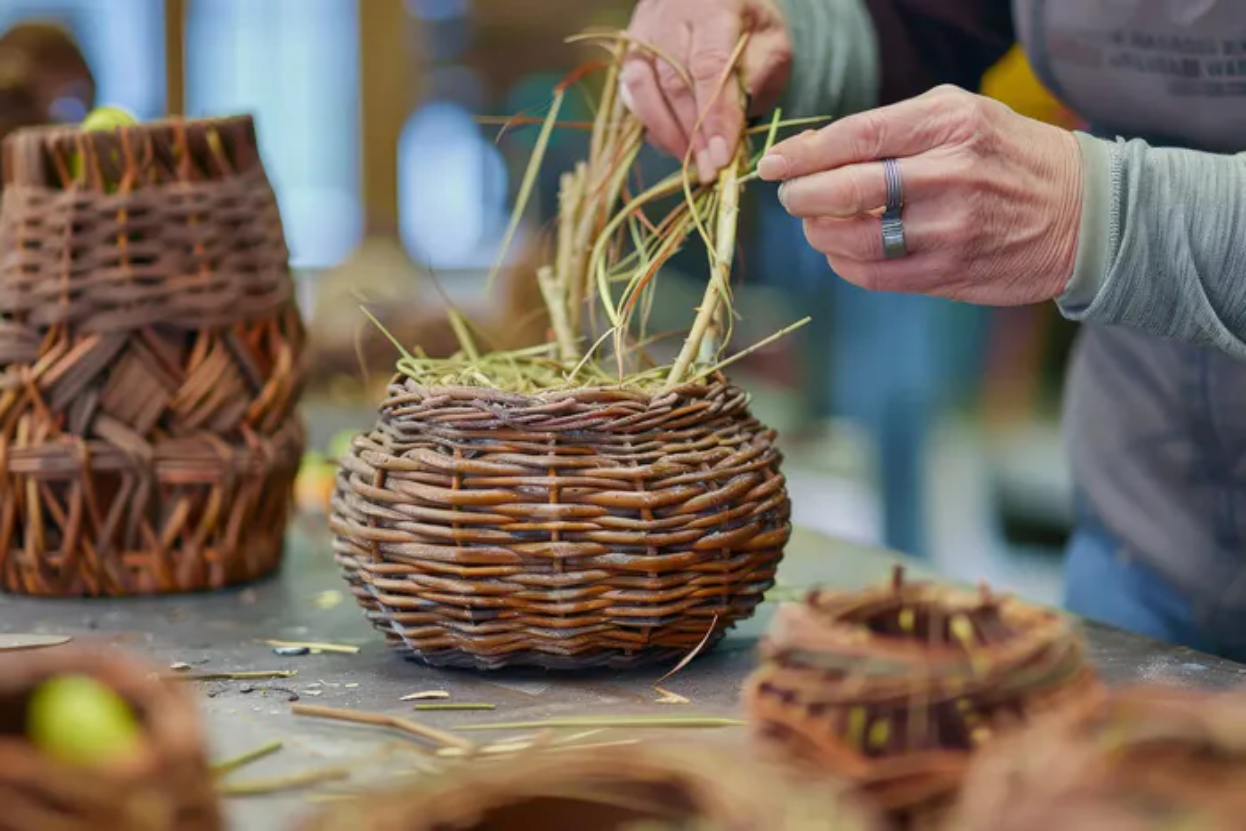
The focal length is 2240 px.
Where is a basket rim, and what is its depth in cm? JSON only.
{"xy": [570, 390], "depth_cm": 91.5}
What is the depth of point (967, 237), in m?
0.95
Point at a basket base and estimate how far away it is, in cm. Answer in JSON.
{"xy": [550, 659], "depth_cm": 92.7}
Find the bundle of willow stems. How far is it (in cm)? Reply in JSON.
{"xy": [614, 255], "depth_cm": 108.9}
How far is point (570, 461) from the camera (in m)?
0.91
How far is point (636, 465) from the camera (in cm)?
91.0
